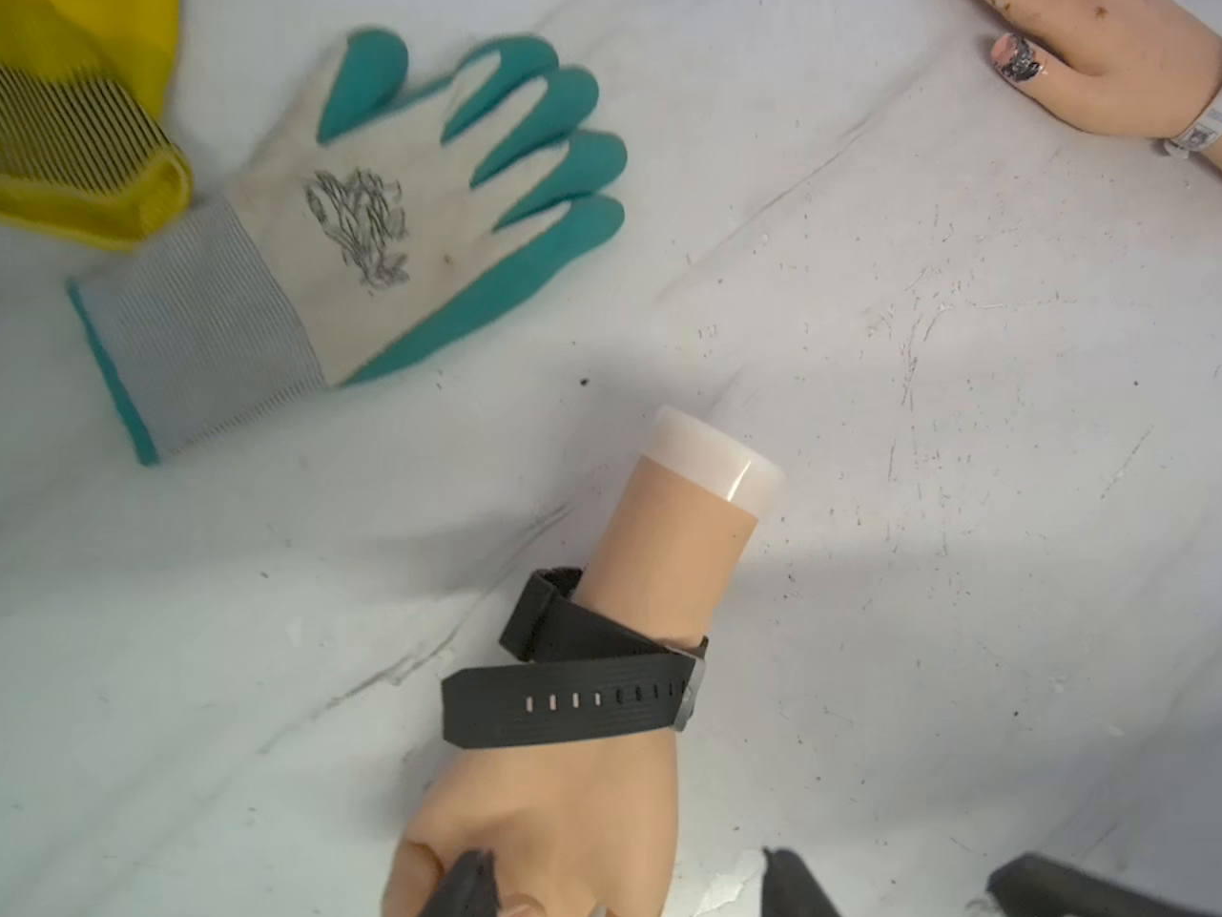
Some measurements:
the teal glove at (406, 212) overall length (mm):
218
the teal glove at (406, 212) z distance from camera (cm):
25.6
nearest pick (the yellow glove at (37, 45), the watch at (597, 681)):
watch
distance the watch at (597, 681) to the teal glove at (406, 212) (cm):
19.0
